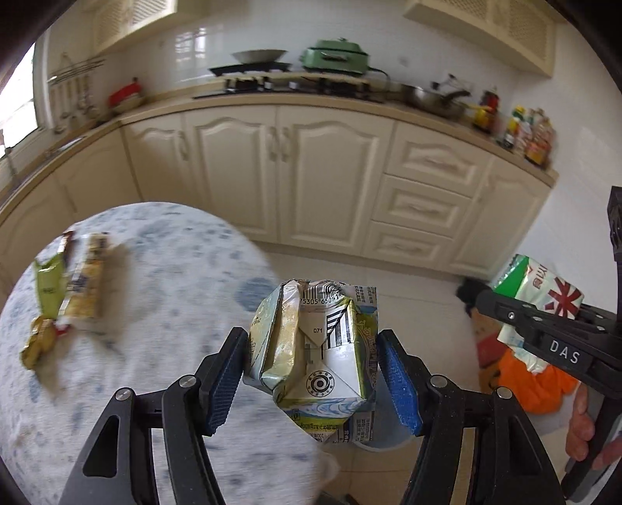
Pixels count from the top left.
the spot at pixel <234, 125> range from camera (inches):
30.2
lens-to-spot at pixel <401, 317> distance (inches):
40.3
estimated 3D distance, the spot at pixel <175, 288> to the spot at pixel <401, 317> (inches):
38.9
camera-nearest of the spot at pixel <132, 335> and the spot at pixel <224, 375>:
spot at pixel <224, 375>
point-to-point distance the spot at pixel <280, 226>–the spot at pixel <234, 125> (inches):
20.2
